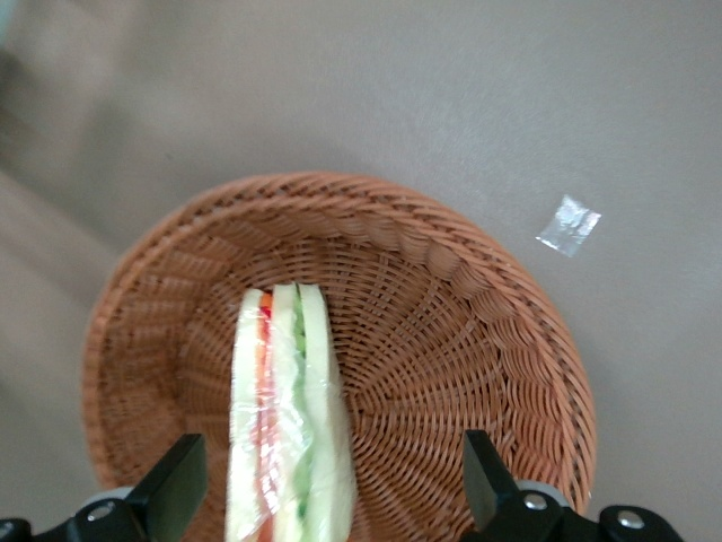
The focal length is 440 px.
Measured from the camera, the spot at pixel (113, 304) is 248 mm away.
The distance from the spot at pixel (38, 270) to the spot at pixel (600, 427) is 404 mm.
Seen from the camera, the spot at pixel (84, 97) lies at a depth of 288 mm.
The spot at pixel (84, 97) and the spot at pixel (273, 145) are 134 mm apart.
